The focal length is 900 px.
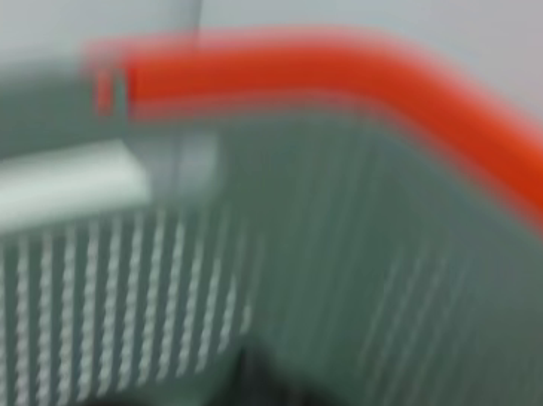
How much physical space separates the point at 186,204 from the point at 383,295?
0.331ft

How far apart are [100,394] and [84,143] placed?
0.463ft

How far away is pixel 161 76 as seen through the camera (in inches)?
13.74

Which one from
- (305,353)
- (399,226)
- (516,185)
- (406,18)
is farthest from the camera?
(406,18)

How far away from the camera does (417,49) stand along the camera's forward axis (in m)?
0.522

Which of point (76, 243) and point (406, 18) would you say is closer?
point (76, 243)

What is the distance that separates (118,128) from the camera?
1.144ft

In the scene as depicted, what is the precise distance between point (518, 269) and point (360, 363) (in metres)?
0.114

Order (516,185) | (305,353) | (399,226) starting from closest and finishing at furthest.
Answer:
(516,185)
(399,226)
(305,353)

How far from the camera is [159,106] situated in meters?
0.354

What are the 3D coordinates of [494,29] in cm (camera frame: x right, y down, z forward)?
(11.2, -8.7, 47.2)

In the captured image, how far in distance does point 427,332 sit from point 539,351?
5.6 centimetres

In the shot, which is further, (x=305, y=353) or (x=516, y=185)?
(x=305, y=353)

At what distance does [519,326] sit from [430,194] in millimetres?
64

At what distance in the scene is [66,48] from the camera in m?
0.686

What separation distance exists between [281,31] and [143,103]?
297 mm

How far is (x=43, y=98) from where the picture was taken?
1.061 ft

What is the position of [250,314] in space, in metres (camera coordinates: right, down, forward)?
(-0.010, 0.055, 0.446)

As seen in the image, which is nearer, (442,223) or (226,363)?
(442,223)

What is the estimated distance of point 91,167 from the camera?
619mm

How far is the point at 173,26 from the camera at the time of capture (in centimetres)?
72.4

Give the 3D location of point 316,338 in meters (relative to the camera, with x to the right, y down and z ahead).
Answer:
(0.022, 0.068, 0.453)

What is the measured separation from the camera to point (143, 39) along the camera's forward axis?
2.345 feet
